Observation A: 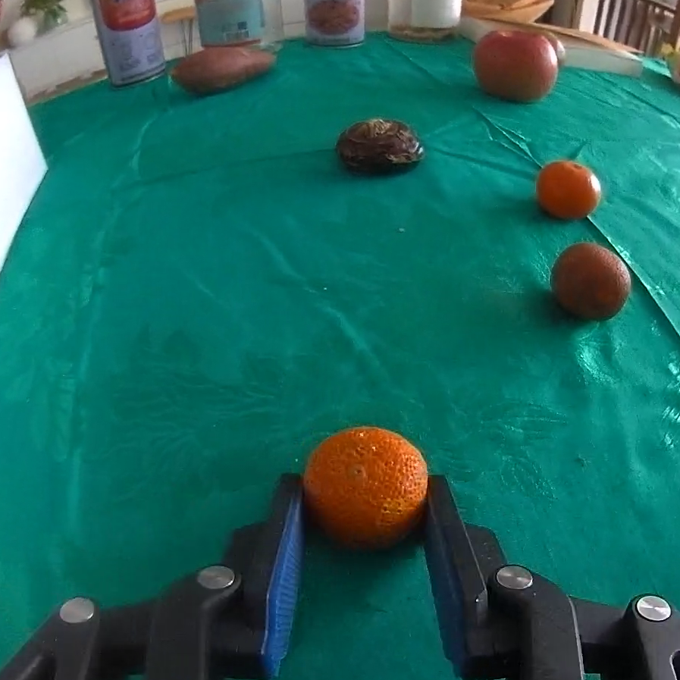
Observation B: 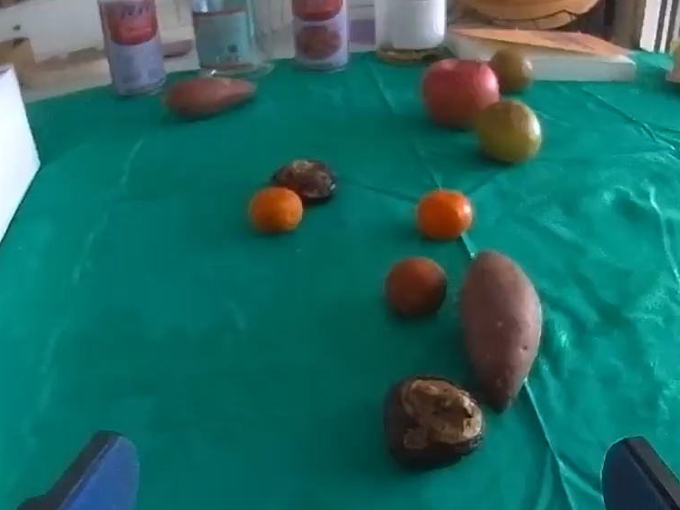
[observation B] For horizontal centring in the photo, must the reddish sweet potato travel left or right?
left
